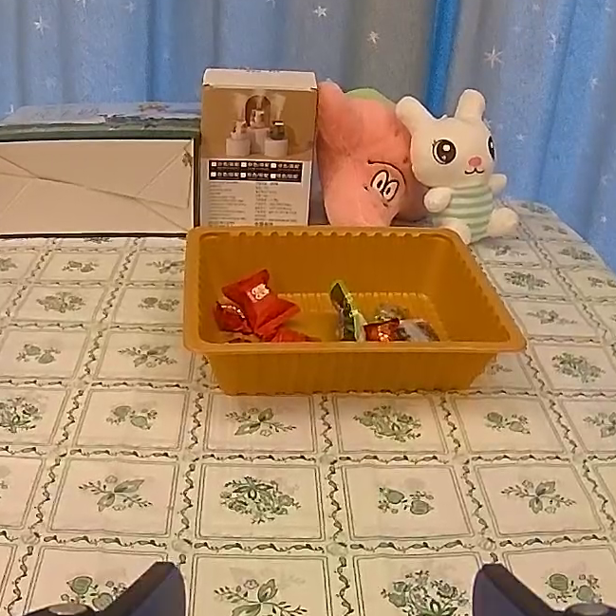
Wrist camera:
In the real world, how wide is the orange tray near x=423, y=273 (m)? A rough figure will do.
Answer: I'd estimate 0.27 m.
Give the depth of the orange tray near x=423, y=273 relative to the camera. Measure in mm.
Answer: Approximately 713 mm.
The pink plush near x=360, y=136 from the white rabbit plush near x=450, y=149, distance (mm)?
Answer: It comes to 109 mm.
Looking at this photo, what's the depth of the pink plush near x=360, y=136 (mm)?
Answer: About 803 mm from the camera.
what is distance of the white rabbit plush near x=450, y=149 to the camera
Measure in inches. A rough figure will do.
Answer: Its depth is about 31 in.
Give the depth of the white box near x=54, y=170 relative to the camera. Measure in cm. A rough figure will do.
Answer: The depth is 75 cm.
